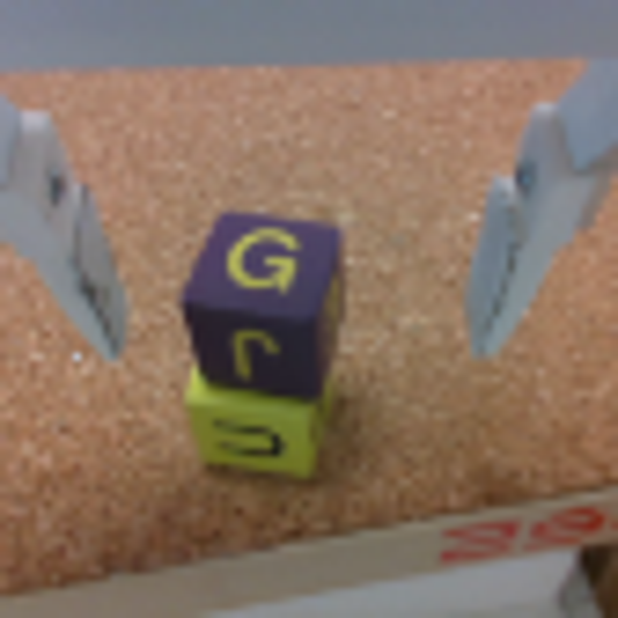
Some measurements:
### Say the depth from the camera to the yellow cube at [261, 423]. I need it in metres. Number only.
0.220

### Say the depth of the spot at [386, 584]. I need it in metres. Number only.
0.273

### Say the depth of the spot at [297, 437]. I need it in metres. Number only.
0.222

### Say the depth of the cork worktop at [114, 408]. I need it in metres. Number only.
0.258

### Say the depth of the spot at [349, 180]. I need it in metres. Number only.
0.325

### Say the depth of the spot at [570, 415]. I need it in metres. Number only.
0.247

